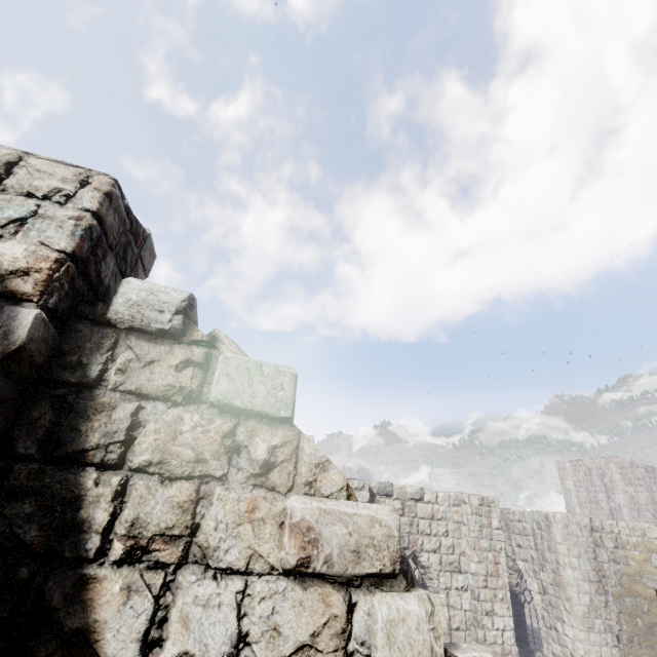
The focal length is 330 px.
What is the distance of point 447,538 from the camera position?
11008 millimetres

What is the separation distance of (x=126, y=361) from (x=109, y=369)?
0.10 m

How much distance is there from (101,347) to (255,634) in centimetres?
184

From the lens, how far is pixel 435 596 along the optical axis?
197cm

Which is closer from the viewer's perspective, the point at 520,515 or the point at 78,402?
the point at 78,402

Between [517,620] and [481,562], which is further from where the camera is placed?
[517,620]

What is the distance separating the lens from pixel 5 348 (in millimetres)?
1657

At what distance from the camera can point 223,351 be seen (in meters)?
2.39

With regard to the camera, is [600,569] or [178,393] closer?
[178,393]

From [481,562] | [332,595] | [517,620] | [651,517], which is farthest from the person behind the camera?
[651,517]

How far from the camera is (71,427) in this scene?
184cm

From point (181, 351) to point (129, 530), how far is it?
101cm

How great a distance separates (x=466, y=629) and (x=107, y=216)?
547 inches

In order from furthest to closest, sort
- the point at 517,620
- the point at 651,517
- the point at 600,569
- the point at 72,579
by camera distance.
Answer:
the point at 651,517 → the point at 517,620 → the point at 600,569 → the point at 72,579

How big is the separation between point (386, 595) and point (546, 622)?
15833mm

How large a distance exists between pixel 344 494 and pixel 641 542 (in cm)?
1721

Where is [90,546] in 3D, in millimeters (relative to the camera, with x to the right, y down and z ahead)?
(-1185, 1088, 1638)

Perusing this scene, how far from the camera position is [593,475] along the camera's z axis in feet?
103

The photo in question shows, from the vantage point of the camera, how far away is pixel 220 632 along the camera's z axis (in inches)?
64.9

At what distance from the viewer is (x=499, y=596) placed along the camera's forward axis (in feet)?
34.0

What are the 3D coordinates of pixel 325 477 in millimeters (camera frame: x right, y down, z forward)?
(-17, 961, 2113)

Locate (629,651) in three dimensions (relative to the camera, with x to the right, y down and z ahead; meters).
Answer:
(9.85, 10.55, 10.73)

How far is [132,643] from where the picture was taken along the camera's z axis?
5.05ft
